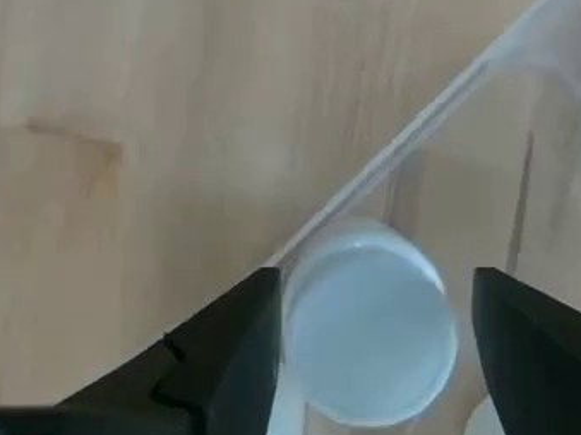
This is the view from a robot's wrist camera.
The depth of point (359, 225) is 18.4 cm.
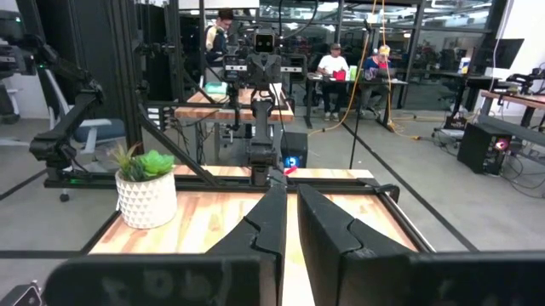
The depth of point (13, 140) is 304.5 cm.
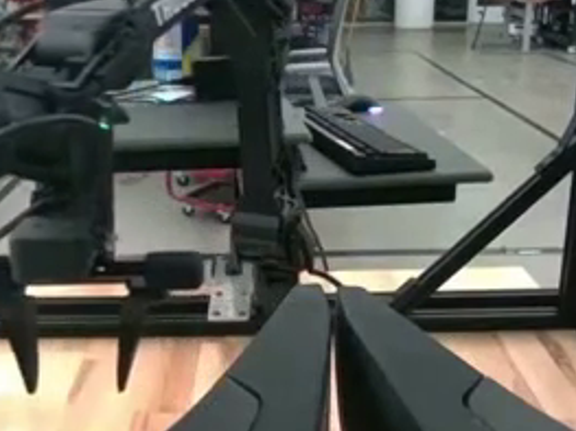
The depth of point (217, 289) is 90.2 cm.
